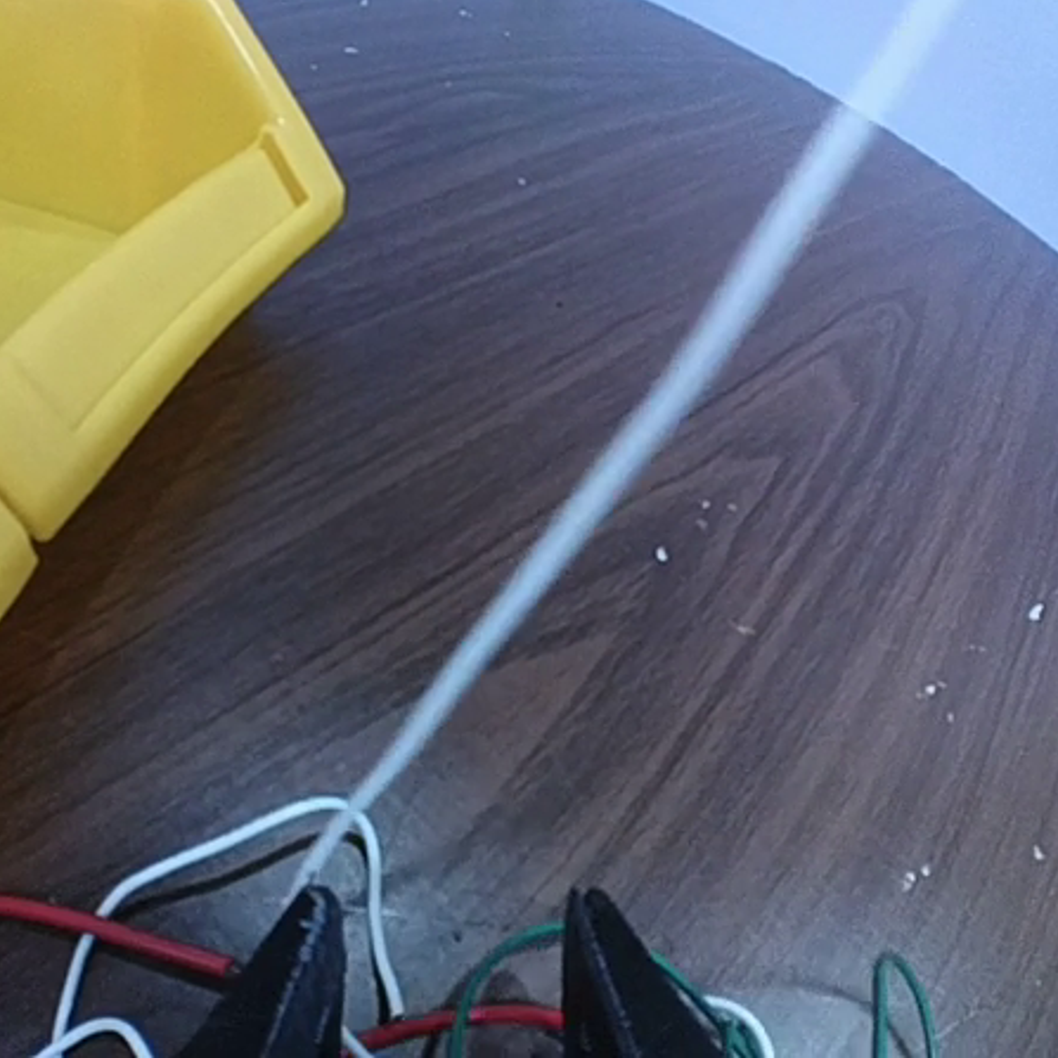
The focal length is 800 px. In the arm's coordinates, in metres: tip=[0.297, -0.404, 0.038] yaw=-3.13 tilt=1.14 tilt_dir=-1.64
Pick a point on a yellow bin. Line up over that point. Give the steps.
Yellow bin: pixel (41, 176)
Where the gripper would land: (420, 956)
Error right in the picture ~ -0.123 m
Error up in the picture ~ 0.184 m
Picture right, in the arm's axes = (cos(yaw), sin(yaw)) = (cos(-3.13), sin(-3.13)) = (-1.000, -0.012)
Picture up, in the arm's axes = (-sin(yaw), cos(yaw)) = (0.012, -1.000)
Move = error right * picture right + error up * picture up = -0.123 * (-1.000, -0.012) + 0.184 * (0.012, -1.000) = (0.125, -0.183) m
Target = tip + move = (0.297, -0.404) + (0.125, -0.183) = (0.422, -0.587) m
Distance to move = sqrt(0.125**2 + (-0.183)**2) = 0.222 m
Lined up already (within 0.02 m)? 0.222 >= 0.02, so no
